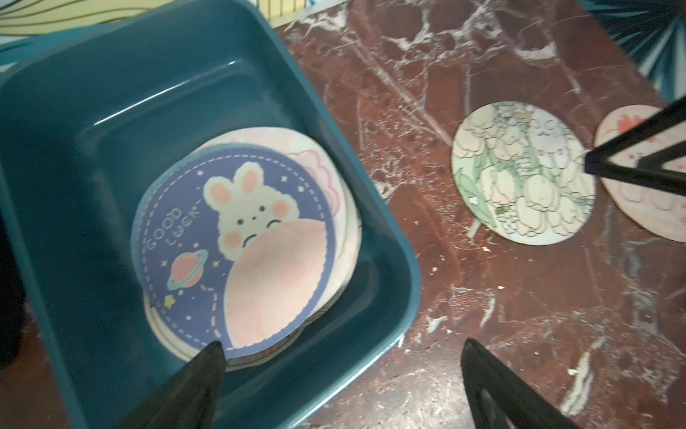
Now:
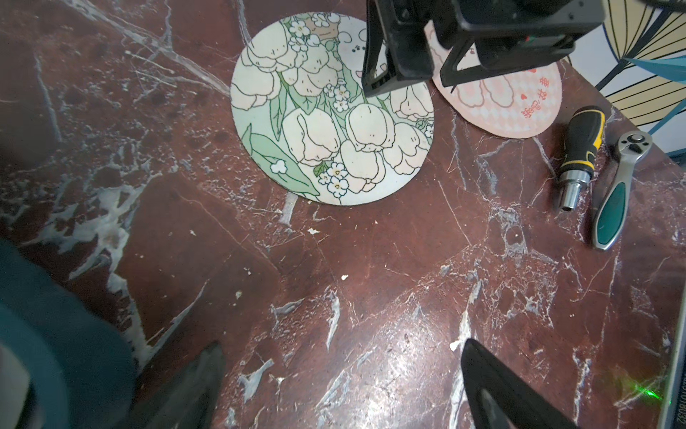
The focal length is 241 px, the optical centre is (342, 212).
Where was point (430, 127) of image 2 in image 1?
[588, 206]
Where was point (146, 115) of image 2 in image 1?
[403, 146]
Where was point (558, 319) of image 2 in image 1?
[673, 400]
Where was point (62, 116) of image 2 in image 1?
[364, 135]
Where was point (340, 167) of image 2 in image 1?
[513, 214]
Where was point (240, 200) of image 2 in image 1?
[446, 213]
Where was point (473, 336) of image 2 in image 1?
[589, 373]
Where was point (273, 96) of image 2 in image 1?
[478, 153]
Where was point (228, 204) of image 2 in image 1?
[438, 213]
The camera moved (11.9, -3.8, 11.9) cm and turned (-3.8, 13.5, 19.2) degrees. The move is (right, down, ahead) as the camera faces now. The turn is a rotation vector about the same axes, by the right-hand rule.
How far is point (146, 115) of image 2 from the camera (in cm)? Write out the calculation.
Same point in image 1: (403, 146)
Lens distortion: small
Corrected for the turn = (403, 146) rotated by (3.8, -13.5, -19.2) degrees = (319, 123)
Shift in x = 319 − 146 = 173 px
Pixels from centre = 319 − 342 = -23 px
Depth = (focal length × move right − pixels from centre × move ahead) ÷ shift = (241 × 11.9 − (-23) × 11.9) ÷ 173 = (2867.9 − (-273.7)) ÷ 173 = 3141.6 ÷ 173 = 18.2 cm
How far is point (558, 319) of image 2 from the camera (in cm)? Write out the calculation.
Same point in image 1: (673, 400)
Lens distortion: small, but non-square pixels can throw off triangulation
Depth by eye ≈ 21.4 cm
